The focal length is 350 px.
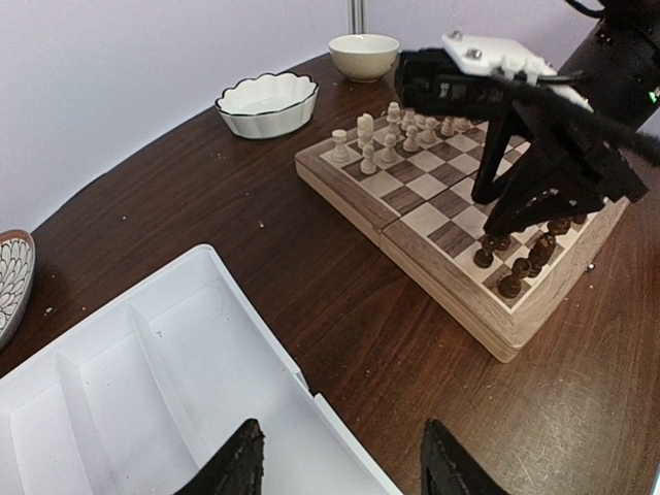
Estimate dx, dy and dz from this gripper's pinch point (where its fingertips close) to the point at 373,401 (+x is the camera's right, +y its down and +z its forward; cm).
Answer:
(2.2, 4.4, 12.6)

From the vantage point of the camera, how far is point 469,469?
6.4 centimetres

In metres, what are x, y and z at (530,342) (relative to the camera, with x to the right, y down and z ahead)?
(0.148, 0.066, 0.236)

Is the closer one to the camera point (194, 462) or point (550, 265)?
point (194, 462)

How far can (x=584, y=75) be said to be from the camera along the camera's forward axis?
13.0 centimetres

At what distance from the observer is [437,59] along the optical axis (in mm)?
128

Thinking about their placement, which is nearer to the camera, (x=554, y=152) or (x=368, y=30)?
(x=554, y=152)

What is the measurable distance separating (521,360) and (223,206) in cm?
31.4

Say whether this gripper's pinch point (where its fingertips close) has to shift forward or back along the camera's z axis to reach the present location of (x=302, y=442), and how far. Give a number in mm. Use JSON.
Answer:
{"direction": "forward", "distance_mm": 107}

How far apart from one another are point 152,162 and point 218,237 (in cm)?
20.6

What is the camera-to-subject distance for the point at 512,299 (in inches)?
9.20

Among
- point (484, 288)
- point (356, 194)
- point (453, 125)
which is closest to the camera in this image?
point (484, 288)

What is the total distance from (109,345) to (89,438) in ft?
0.272

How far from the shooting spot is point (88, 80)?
13.86 inches

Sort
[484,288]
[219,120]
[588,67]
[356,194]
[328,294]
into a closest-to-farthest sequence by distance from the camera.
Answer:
[588,67], [484,288], [328,294], [356,194], [219,120]

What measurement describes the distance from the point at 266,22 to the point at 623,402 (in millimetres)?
732

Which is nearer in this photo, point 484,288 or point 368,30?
point 484,288

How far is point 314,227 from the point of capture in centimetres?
32.2

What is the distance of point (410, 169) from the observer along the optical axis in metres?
0.329

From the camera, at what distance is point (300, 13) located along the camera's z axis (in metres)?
0.571

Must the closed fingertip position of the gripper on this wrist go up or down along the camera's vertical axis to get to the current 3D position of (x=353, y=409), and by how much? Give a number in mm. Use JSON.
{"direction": "down", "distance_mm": 48}

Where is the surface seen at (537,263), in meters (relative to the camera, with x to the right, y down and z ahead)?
(0.149, 0.004, 0.231)

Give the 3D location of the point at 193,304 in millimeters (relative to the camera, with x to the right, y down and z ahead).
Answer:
(-121, 39, 269)

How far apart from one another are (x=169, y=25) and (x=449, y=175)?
46.1 cm

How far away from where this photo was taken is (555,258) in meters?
0.254

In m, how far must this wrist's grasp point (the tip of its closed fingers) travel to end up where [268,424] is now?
0.137

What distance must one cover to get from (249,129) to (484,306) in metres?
0.341
